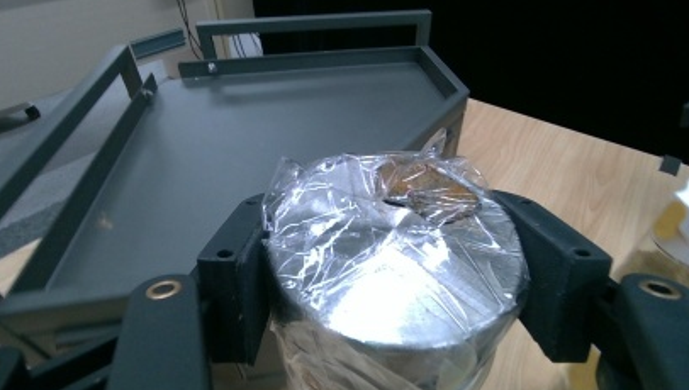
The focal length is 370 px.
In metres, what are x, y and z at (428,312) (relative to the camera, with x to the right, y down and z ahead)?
(0.015, 0.021, 0.066)

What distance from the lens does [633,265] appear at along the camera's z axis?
0.393 meters

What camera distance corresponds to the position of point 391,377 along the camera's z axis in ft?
0.211

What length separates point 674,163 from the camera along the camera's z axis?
0.522 meters

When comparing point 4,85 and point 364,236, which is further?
point 4,85

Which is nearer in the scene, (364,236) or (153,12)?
(364,236)

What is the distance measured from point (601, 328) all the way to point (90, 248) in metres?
0.275

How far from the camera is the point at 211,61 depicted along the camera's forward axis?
16.46 inches

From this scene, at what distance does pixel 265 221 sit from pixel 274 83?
1.188 ft

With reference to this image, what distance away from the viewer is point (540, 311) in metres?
0.078

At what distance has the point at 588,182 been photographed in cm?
50.9

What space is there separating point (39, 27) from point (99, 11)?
0.195 meters

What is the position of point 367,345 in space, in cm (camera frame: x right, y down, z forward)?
(0.4, 2.5, 6.2)

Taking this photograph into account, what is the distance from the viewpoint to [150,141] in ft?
1.089

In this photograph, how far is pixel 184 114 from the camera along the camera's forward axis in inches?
14.45

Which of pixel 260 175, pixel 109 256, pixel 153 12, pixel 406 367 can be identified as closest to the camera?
pixel 406 367

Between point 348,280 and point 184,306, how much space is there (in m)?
0.029

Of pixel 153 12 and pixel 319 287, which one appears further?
pixel 153 12

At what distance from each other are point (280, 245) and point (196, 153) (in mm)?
269

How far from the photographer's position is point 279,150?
1.053 ft

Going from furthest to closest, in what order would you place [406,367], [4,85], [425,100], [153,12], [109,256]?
[153,12] → [4,85] → [425,100] → [109,256] → [406,367]

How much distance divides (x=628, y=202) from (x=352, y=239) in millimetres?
545

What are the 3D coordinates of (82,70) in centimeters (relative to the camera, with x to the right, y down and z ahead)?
(-97.3, -46.3, 135.8)
